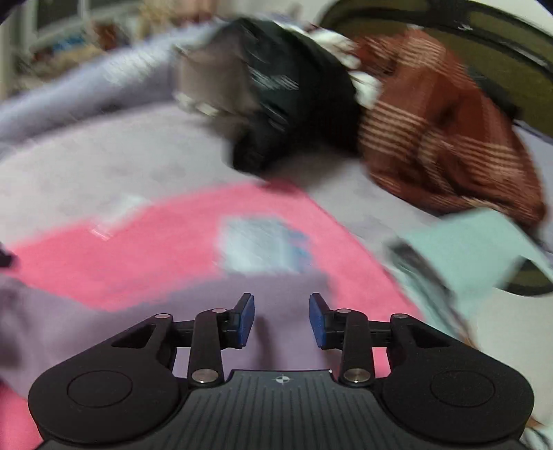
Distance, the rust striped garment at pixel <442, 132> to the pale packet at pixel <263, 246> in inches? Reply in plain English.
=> Close to 13 inches.
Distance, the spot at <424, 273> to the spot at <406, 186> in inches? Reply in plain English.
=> Close to 8 inches.
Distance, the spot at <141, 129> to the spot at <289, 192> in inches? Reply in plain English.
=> Close to 17 inches.
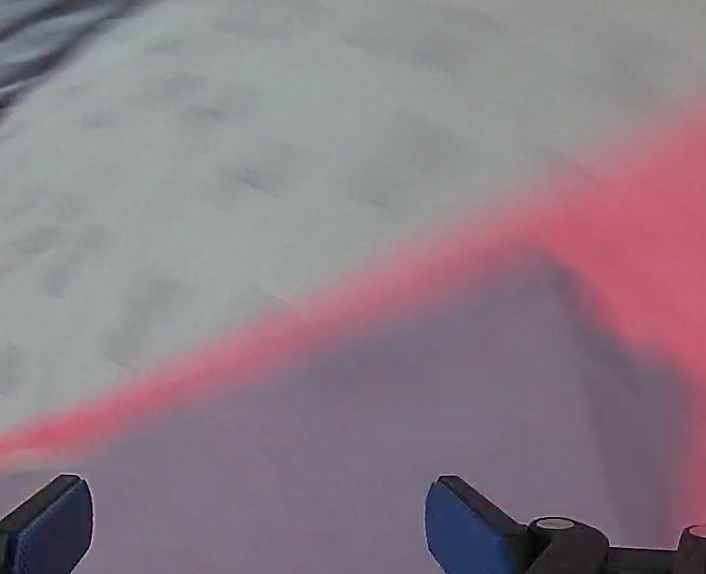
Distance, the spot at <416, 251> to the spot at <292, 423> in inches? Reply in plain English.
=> Close to 4 inches.
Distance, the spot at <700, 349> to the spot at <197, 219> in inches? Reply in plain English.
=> Close to 11 inches.
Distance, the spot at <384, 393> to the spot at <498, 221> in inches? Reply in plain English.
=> Close to 4 inches.
